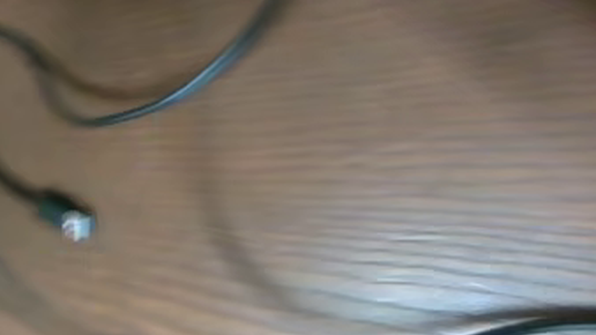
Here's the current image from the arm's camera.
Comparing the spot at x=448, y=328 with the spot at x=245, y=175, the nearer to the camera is the spot at x=448, y=328.
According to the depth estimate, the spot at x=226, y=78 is twenty-five centimetres from the camera.
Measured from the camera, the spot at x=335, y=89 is twenty-two centimetres away.
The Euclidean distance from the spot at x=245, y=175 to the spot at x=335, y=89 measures five centimetres.
